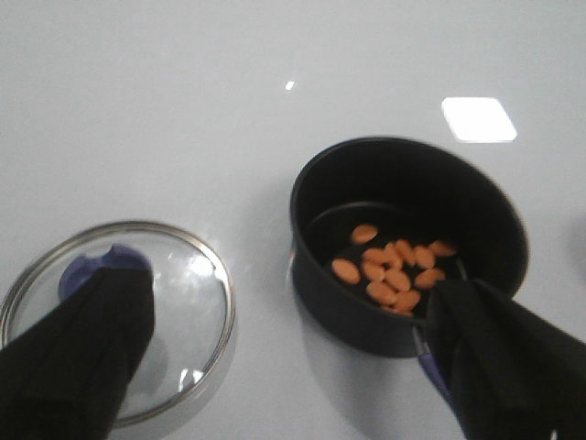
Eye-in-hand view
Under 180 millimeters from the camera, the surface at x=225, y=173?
no
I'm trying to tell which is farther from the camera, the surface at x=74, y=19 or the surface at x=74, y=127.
the surface at x=74, y=19
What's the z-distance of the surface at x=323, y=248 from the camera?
393 millimeters
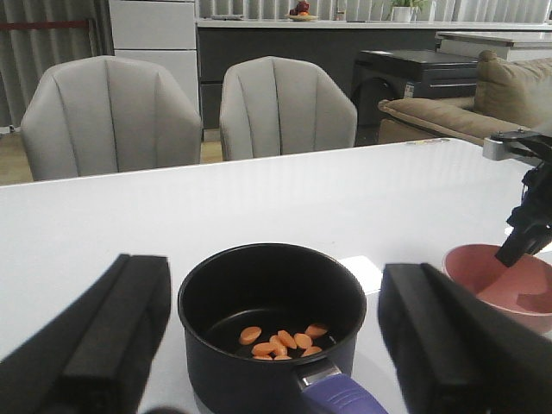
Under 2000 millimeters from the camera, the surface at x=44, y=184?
yes
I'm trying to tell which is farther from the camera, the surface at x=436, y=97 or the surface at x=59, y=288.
the surface at x=436, y=97
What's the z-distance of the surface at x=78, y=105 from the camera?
1159 millimeters
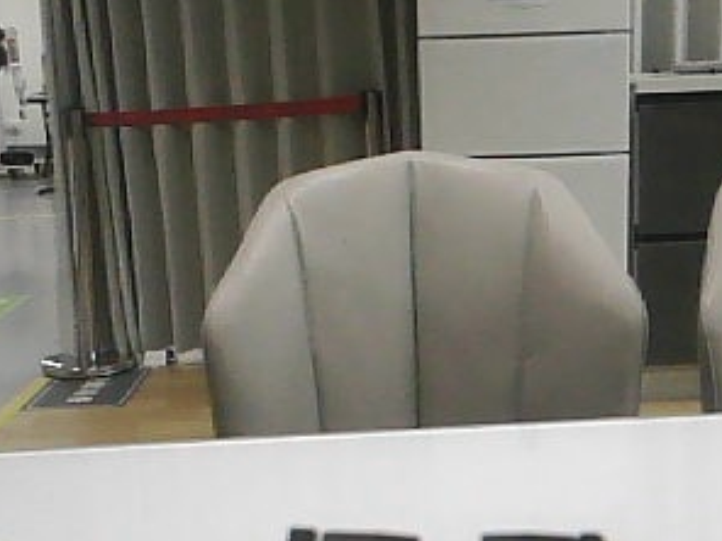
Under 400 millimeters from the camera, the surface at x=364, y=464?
no
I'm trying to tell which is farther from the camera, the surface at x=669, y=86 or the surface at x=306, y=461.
the surface at x=669, y=86
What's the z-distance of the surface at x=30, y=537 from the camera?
721 millimeters
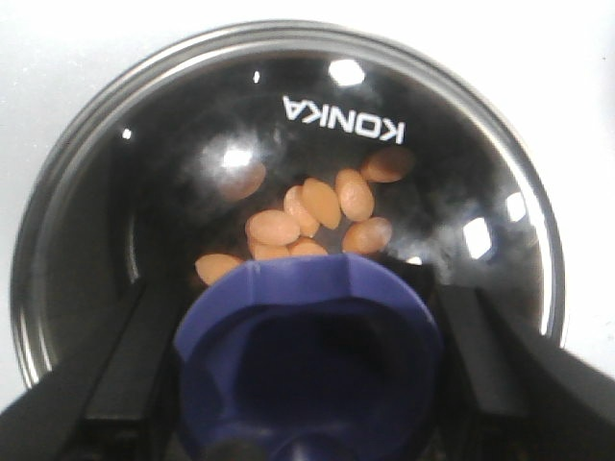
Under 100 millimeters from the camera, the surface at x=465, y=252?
no
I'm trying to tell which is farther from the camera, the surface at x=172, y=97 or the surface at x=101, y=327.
the surface at x=172, y=97
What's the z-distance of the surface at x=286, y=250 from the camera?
229 millimeters
